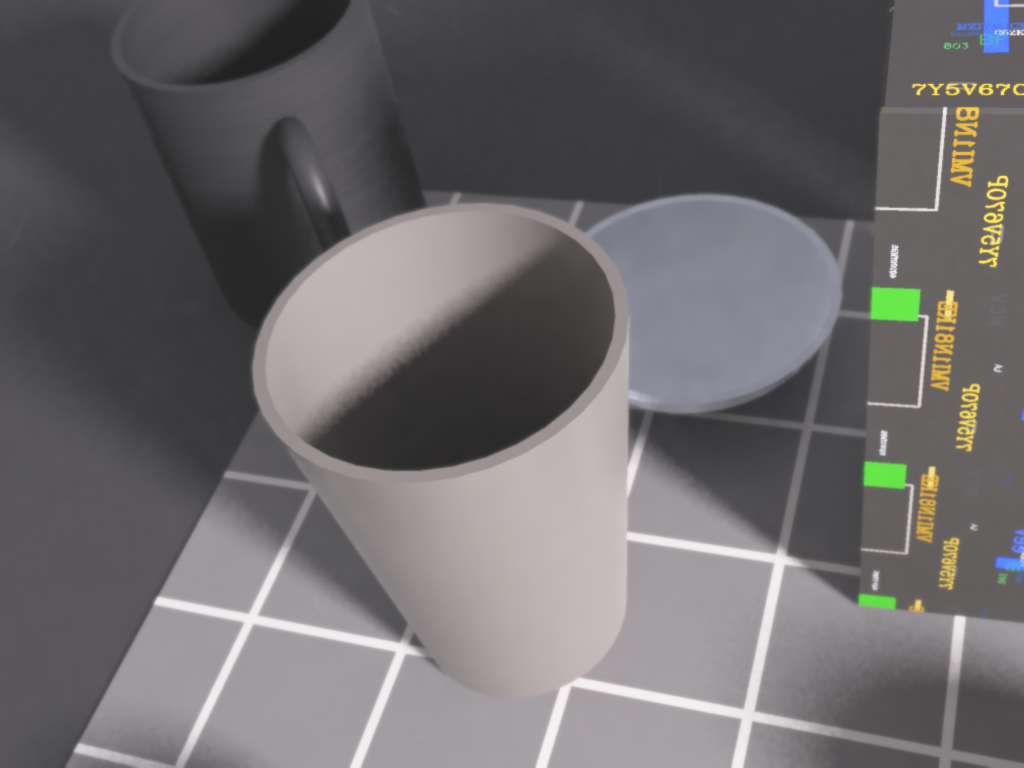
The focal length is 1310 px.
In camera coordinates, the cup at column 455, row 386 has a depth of 352 mm.
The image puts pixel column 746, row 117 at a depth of 503 mm.
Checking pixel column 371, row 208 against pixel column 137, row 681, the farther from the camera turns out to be pixel column 371, row 208.
